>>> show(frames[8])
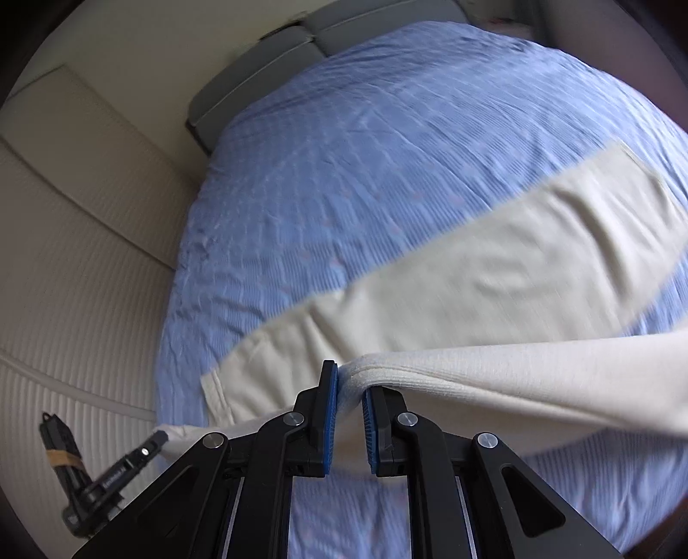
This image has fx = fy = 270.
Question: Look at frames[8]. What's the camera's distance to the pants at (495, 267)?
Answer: 0.277 m.

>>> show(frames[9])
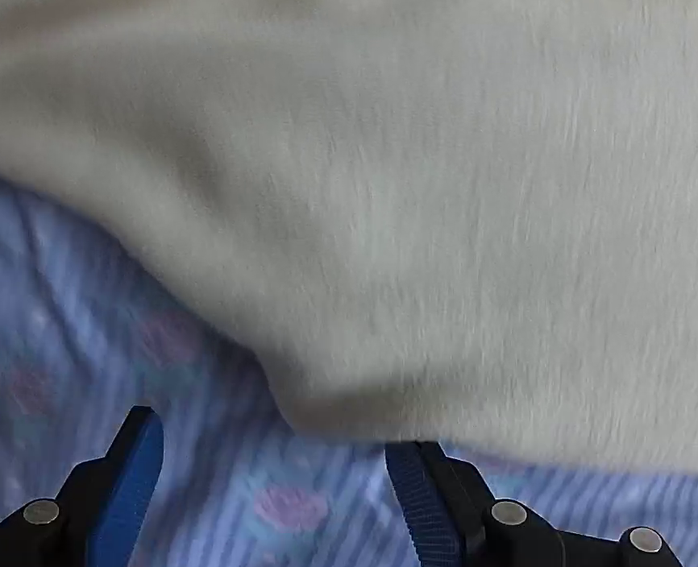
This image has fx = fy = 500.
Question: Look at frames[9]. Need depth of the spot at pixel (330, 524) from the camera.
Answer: 0.131 m.

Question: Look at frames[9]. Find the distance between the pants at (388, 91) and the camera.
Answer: 0.110 m.

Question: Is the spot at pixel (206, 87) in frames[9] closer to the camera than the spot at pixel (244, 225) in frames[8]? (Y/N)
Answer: Y.

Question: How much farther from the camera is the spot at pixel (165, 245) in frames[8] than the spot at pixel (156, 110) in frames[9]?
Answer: 1.235 m.

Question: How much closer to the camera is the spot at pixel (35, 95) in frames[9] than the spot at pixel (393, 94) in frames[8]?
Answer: 0.404 m.

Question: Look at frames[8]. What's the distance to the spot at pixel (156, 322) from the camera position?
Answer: 1.147 m.

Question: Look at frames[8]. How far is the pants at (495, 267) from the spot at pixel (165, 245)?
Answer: 1.727 m.

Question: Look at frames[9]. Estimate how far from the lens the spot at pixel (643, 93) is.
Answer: 0.106 m.

